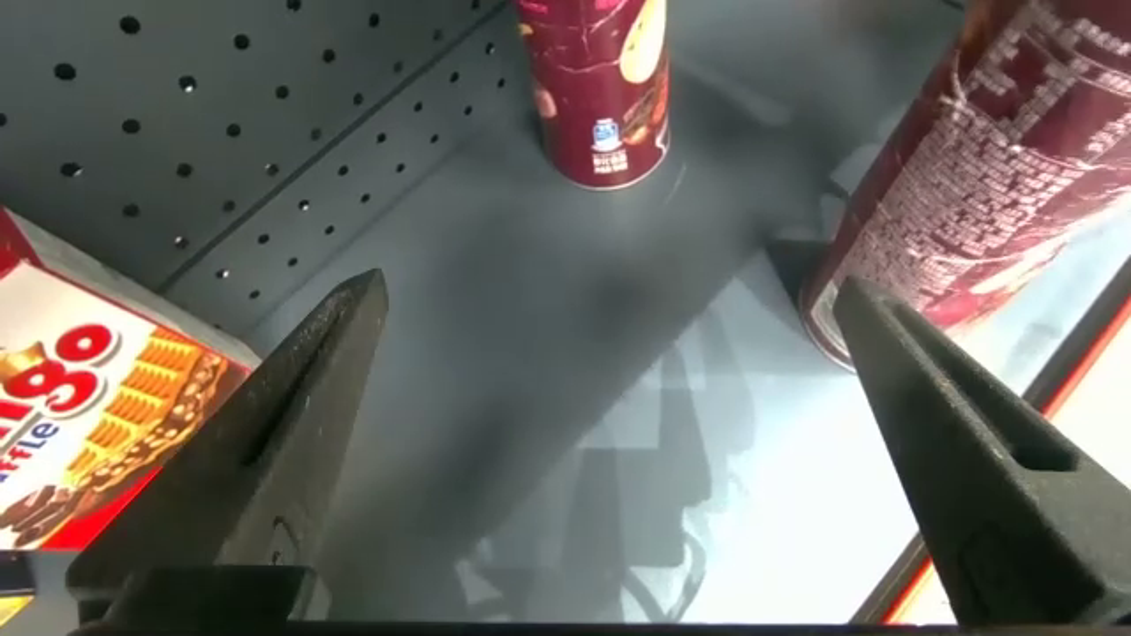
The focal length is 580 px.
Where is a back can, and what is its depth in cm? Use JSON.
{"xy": [598, 89], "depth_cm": 23.5}
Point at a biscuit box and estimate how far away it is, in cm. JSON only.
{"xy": [89, 424], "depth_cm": 19.9}
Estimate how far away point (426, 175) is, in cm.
31.6
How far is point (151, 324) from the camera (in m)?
0.197
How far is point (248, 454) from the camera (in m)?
0.079
